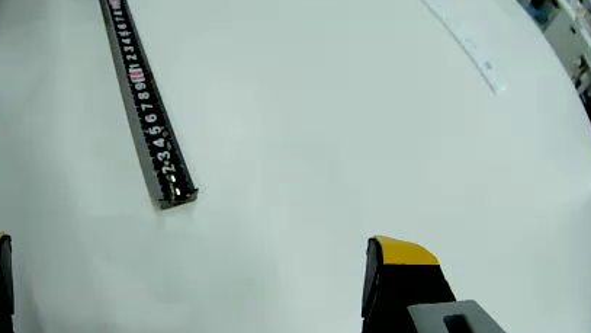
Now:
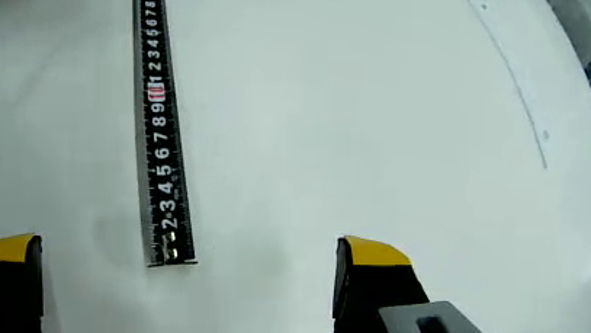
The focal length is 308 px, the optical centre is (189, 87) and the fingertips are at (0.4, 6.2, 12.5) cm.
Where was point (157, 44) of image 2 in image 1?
[133, 48]
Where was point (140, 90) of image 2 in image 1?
[128, 95]
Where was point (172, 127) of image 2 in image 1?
[163, 121]
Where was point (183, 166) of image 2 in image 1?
[182, 157]
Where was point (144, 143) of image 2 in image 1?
[142, 138]
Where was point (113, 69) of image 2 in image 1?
[96, 78]
